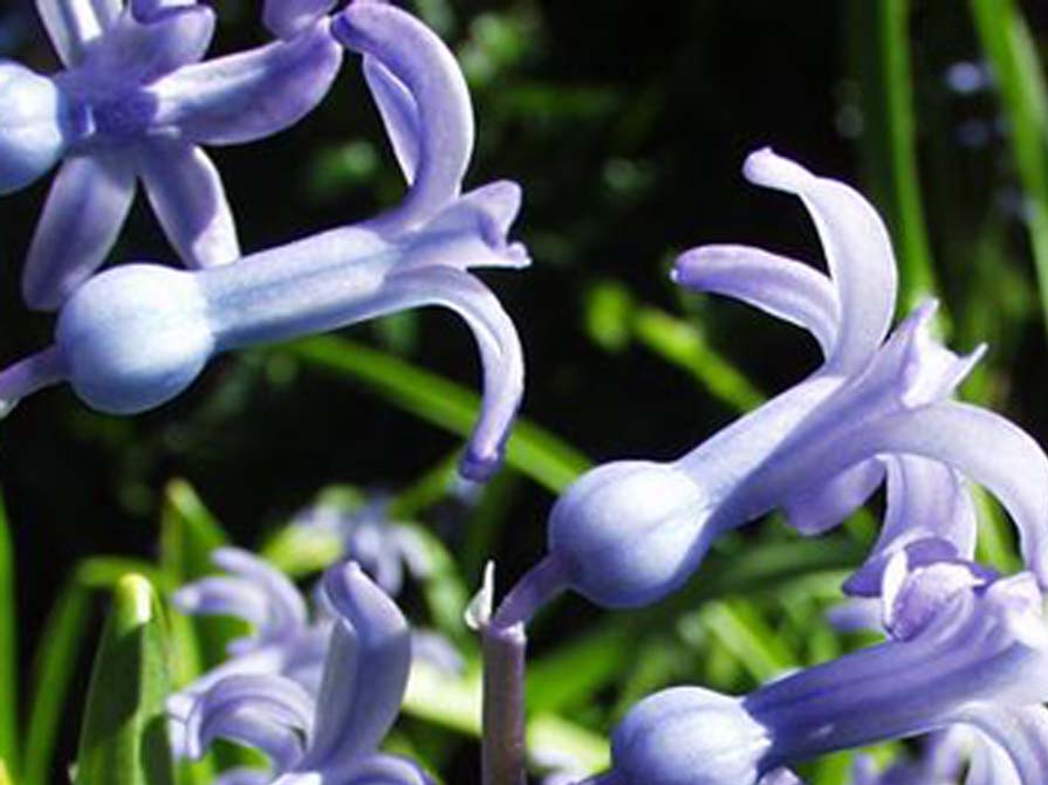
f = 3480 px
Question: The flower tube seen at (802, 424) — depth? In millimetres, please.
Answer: 189 millimetres

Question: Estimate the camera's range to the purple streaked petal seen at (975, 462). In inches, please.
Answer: 7.3 inches

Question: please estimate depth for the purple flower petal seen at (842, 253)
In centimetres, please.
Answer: 18.7 centimetres

